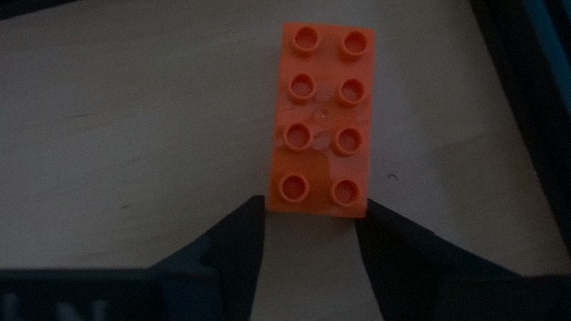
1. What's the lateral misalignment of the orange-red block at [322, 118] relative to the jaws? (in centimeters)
Right 0.1cm
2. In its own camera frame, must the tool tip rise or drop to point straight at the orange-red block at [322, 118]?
Up
